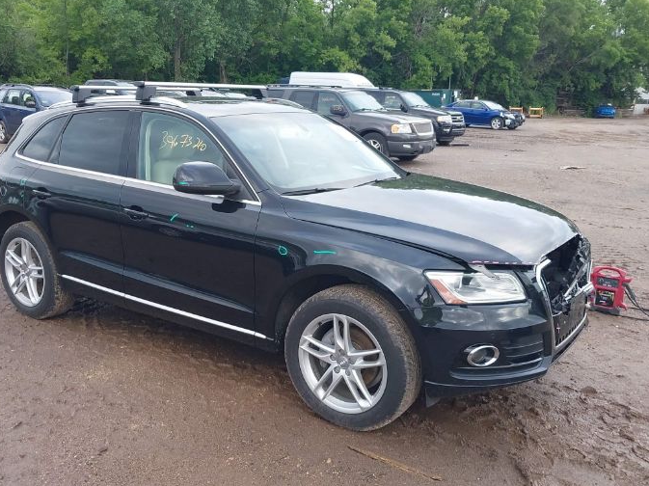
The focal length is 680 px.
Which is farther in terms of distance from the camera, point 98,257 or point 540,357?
point 98,257

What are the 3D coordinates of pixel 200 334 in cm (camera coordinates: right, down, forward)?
(-95, 69, 512)

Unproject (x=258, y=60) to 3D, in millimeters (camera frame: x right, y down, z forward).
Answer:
(-4184, -11647, 43263)

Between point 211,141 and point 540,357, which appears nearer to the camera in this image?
point 540,357

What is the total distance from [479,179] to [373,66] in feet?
108

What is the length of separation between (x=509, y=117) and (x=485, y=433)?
32374 millimetres

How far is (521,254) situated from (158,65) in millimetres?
34712

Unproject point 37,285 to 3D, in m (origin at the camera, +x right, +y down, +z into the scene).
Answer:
(-2.30, 0.34, 5.40)

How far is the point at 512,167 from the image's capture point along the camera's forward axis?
1702 cm

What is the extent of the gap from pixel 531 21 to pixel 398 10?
11.7 meters

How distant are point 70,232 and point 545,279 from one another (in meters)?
3.34

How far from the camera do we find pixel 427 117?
22268 mm

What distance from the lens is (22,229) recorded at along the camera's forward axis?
5.33 m

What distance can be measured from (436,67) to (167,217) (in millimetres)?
45378

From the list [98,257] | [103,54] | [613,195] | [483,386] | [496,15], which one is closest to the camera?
[483,386]

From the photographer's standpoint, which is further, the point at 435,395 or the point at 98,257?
the point at 98,257

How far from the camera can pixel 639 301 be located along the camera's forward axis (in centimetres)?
613

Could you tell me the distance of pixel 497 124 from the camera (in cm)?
3432

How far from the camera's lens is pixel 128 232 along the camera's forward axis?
4590mm

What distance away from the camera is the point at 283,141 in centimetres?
464

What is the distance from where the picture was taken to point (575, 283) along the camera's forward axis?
3.96m

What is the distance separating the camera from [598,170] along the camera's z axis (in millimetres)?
16611

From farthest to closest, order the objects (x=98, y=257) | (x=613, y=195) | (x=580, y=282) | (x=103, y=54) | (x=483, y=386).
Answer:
1. (x=103, y=54)
2. (x=613, y=195)
3. (x=98, y=257)
4. (x=580, y=282)
5. (x=483, y=386)
